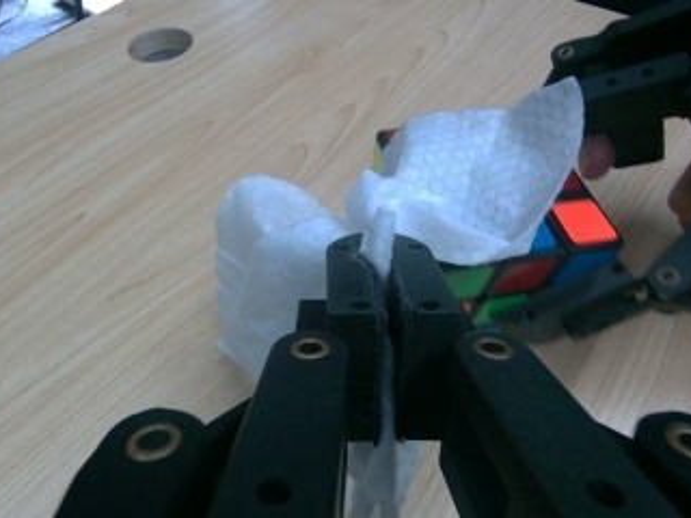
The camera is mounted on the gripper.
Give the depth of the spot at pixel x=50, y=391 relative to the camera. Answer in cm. 19.2 cm
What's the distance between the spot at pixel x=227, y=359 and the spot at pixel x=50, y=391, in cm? 7.5 cm
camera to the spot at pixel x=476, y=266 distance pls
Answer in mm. 121 mm
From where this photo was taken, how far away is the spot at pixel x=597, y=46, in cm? 16.5 cm
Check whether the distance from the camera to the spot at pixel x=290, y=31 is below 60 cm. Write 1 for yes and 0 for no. 1
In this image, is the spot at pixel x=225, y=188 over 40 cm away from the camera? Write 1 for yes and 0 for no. 0
